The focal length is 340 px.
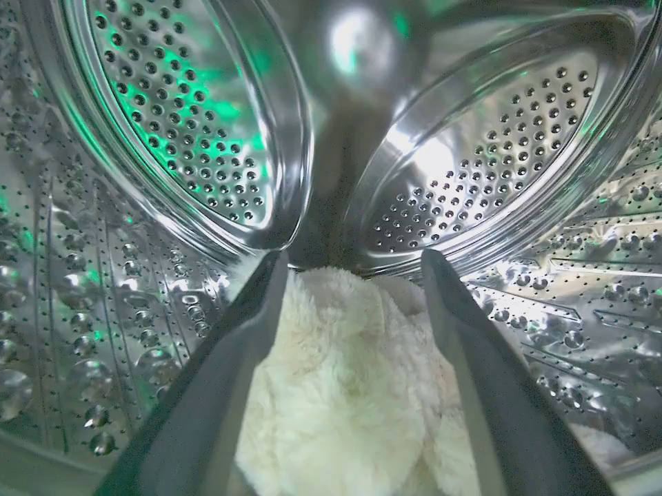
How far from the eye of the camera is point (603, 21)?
265 mm

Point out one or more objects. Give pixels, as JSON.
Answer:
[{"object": "plush toy", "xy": [344, 386]}]

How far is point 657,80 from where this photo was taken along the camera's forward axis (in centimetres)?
25.4

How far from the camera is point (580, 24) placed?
27.1cm

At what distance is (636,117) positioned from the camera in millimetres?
270

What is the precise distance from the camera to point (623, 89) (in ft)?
0.91

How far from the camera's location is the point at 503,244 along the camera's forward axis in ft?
1.10

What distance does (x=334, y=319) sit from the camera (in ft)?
0.50
